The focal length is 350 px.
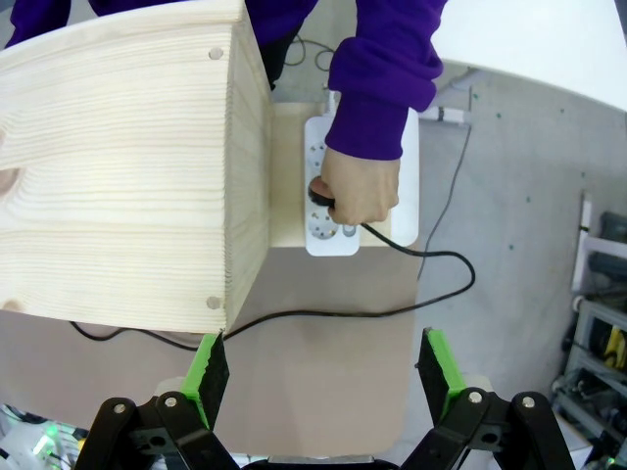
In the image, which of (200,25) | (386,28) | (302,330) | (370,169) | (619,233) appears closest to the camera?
(200,25)

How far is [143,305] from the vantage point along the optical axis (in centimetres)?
19.4

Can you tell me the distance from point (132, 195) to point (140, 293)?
0.058 metres

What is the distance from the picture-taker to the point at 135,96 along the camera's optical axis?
17.5 cm

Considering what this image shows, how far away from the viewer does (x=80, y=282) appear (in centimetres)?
19.0

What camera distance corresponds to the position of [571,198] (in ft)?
4.831

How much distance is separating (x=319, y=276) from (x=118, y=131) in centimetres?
40.5

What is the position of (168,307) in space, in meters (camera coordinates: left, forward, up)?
(0.085, 0.195, -0.038)

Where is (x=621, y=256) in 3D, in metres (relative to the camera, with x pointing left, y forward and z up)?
(-1.430, 1.204, -0.062)

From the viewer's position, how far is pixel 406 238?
488mm

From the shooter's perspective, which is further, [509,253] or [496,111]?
[509,253]

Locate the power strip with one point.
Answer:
(333, 227)

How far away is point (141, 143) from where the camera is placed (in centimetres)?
17.9

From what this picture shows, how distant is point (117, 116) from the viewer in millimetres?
176

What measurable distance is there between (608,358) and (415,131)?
1777 mm

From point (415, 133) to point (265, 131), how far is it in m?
0.215

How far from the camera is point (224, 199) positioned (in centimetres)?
18.7

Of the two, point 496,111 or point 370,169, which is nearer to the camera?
point 370,169
